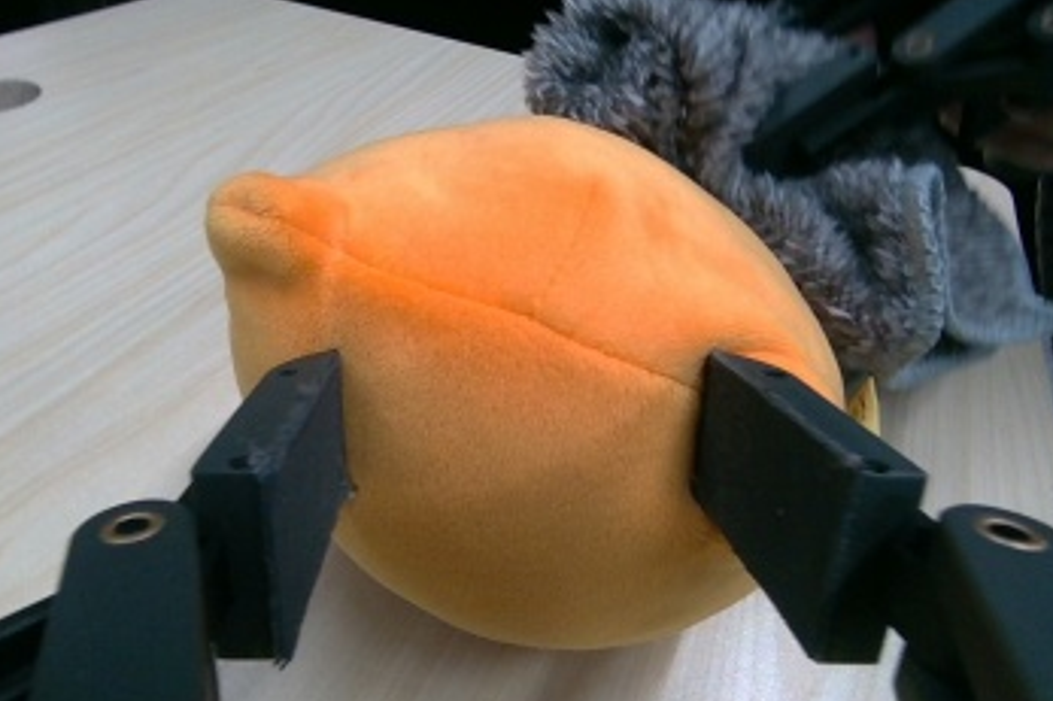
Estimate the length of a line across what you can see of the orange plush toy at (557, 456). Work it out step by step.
True size ~ 9.8 cm
Opposite edges: (478, 125), (603, 644)
Size in pixels = sqrt((603 - 478)**2 + (644 - 125)**2) = 534 px
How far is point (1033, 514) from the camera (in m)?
0.195
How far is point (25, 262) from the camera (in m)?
0.254
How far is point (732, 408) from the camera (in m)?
0.089
